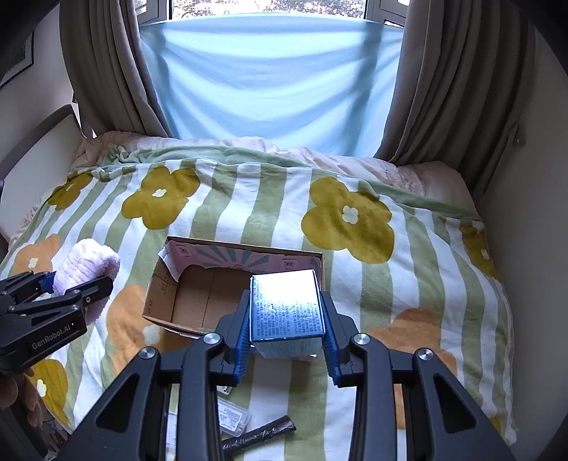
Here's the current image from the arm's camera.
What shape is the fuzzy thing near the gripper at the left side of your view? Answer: Roughly round, like a ball
Is it the spot at pixel x=207, y=251 or the spot at pixel x=299, y=244 that's farther from the camera? Answer: The spot at pixel x=299, y=244.
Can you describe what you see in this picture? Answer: Black robot arms reach over a bed with a striped, flower-patterned blanket, where a cardboard box and some small items lie in front of a window covered with a light blue sheet.
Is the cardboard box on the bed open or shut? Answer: Open
From this vantage point, how far off is the flower blanket seen at x=391, y=269? Round it. Answer: Approximately 45 centimetres.
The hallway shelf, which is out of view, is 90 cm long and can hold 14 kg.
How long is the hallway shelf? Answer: The hallway shelf is 90 cm long.
is the cardboard box seen at x=170, y=301 behind the light blue sheet seen at x=270, y=82 depth-wise Answer: No.
